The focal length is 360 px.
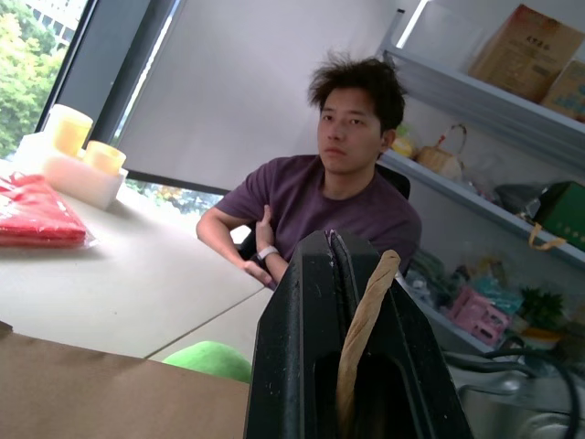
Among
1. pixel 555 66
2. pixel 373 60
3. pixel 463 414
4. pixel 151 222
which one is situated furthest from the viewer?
pixel 555 66

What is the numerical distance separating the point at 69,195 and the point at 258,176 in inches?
20.34

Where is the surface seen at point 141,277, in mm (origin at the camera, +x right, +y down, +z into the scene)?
(-194, 73, 457)

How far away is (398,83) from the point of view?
82.8cm

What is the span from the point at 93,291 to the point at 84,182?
253mm

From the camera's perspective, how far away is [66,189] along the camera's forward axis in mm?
555

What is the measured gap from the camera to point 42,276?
359 mm

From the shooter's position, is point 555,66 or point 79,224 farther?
point 555,66

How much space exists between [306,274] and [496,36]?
66.58 inches

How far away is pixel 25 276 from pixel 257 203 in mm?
684

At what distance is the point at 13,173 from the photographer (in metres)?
0.479

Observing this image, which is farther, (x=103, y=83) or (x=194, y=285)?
(x=103, y=83)

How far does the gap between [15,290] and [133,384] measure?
0.546 ft

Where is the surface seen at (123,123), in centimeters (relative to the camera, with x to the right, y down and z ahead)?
(-43.4, -24.7, 91.7)

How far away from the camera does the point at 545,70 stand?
4.319 ft

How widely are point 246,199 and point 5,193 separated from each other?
2.040 feet

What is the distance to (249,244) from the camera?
106.8 cm

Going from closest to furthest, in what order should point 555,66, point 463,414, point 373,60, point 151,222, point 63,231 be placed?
point 463,414, point 63,231, point 151,222, point 373,60, point 555,66

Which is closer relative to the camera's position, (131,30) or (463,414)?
(463,414)

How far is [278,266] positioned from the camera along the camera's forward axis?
37.45 inches

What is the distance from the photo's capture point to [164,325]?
1.297ft

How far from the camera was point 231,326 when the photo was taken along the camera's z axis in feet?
1.520

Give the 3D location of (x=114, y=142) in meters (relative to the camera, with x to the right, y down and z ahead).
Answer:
(-0.457, -0.200, 0.917)
